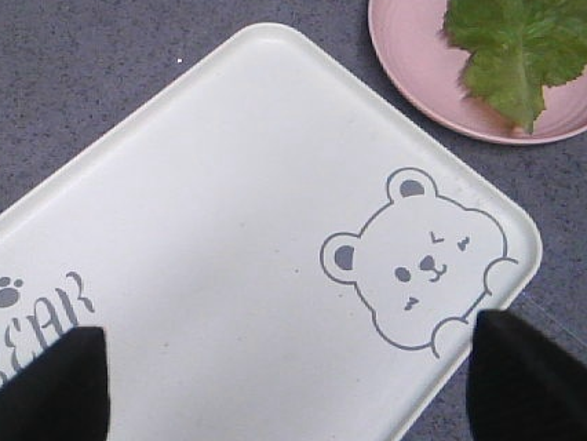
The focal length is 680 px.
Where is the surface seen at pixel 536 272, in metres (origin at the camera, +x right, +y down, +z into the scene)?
(0.160, 0.034, 0.454)

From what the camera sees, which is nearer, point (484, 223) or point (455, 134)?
point (484, 223)

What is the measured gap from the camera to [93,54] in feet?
1.630

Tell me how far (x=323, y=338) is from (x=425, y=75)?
213 millimetres

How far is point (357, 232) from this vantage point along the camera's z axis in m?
0.452

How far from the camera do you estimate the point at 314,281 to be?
0.435m

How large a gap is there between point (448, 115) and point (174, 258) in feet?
0.713

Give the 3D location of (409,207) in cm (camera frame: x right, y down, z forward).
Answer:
(7.9, -0.9, 46.2)

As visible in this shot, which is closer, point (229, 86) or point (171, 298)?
point (171, 298)

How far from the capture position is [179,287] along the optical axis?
1.400 feet

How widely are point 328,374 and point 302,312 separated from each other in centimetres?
4.1

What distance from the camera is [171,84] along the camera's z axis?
47.2 centimetres

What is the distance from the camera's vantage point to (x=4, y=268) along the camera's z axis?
42.2 centimetres

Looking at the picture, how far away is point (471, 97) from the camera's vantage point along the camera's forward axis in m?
0.502

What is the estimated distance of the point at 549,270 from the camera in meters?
0.455

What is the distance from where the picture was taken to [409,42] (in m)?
0.514

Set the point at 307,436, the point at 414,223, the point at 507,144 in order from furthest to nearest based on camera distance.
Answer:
1. the point at 507,144
2. the point at 414,223
3. the point at 307,436

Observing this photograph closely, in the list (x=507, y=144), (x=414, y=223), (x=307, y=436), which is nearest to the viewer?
(x=307, y=436)

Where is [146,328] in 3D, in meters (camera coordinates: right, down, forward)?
(-0.089, 0.066, 0.415)

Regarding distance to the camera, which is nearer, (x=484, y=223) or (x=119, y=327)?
(x=119, y=327)

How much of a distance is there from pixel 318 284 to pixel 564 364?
1.108ft

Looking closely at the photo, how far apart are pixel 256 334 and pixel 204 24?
0.244 meters

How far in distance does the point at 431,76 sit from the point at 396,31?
45mm
